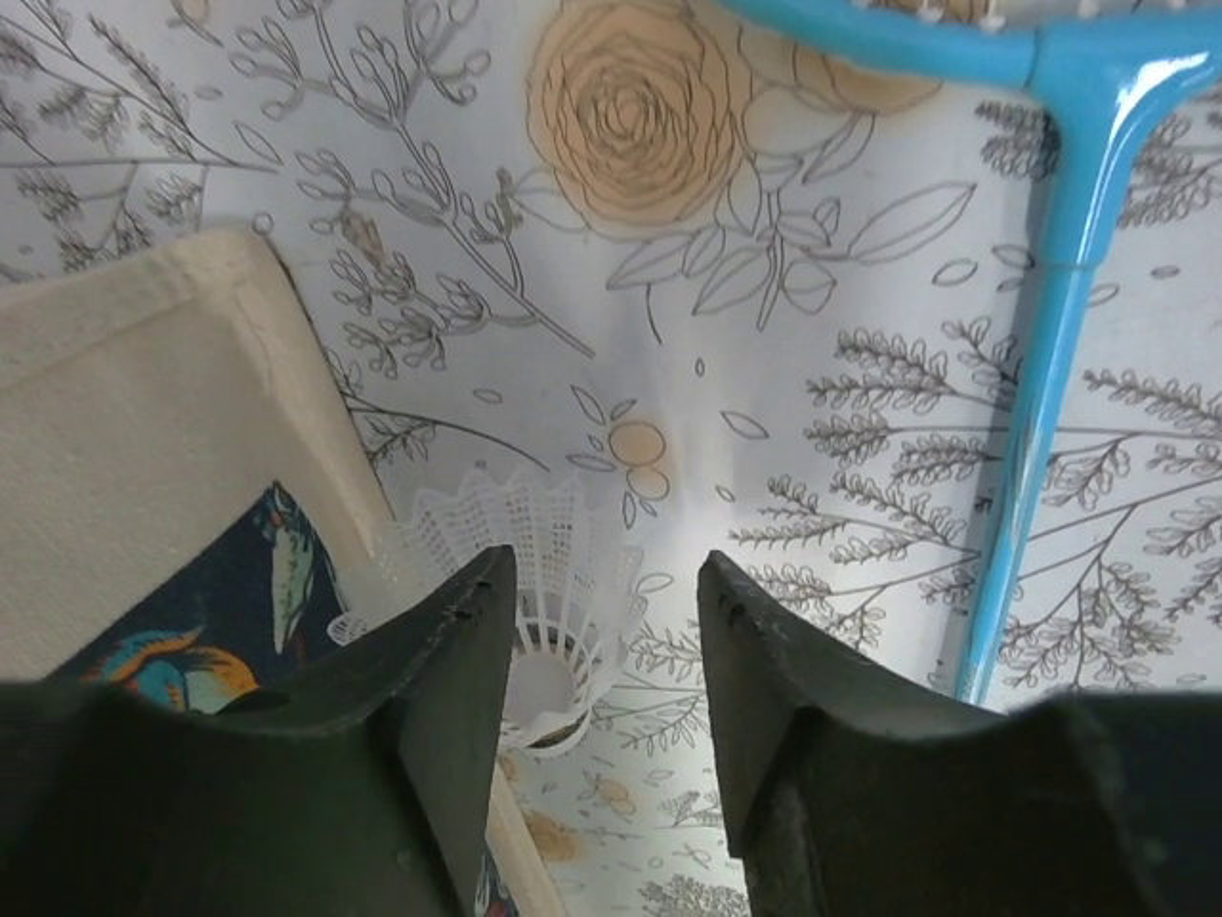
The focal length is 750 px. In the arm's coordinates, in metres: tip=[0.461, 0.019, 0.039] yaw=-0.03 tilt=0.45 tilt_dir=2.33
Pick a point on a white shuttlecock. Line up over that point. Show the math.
White shuttlecock: at (478, 516)
Where the gripper would land: (639, 499)
Offset right in the picture ≈ -0.043 m
Offset up in the picture ≈ -0.015 m
Picture right, in the arm's axes = (cos(yaw), sin(yaw)) = (cos(-0.03), sin(-0.03)) = (1.000, -0.030)
Picture up, in the arm's axes = (-sin(yaw), cos(yaw)) = (0.030, 1.000)
Move = offset right * picture right + offset up * picture up = -0.043 * (1.000, -0.030) + (-0.015) * (0.030, 1.000) = (-0.043, -0.014) m
Target = tip + move = (0.461, 0.019) + (-0.043, -0.014) = (0.418, 0.005) m
Distance to move = sqrt((-0.043)^2 + (-0.014)^2) = 0.045 m
Lined up before the move (within 0.02 m)? 0.045 >= 0.02, so no
